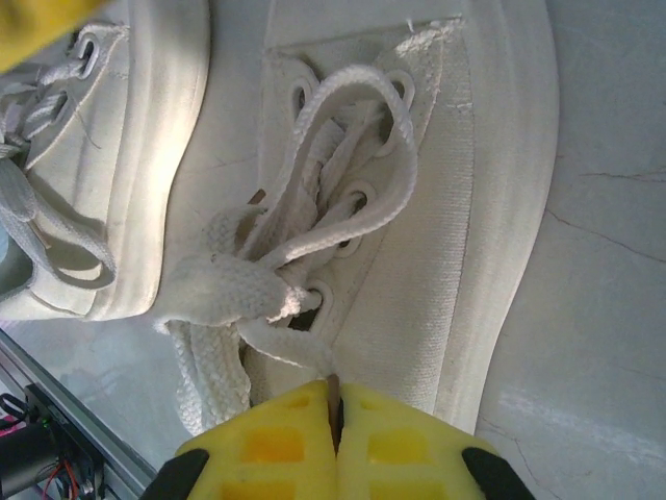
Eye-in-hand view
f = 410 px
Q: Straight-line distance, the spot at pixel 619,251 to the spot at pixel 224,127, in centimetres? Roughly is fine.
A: 20 cm.
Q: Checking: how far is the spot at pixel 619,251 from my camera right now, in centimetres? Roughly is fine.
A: 13 cm.
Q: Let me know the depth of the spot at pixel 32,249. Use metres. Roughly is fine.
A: 0.23 m.
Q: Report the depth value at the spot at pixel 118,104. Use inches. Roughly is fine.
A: 8 in.
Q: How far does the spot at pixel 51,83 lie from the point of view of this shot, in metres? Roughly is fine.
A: 0.22 m.
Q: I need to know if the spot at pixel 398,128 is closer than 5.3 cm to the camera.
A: No.
